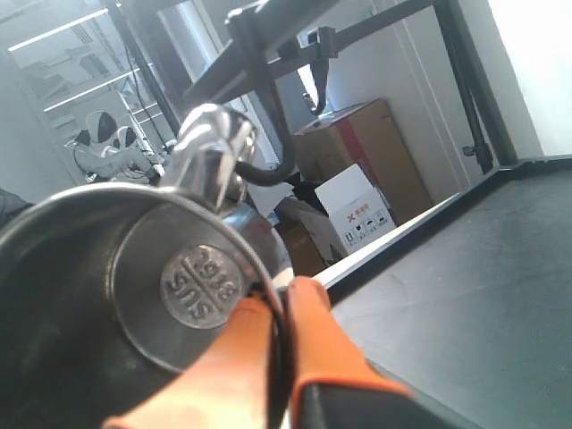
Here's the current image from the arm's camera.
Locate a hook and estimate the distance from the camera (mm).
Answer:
(321,85), 312 millimetres
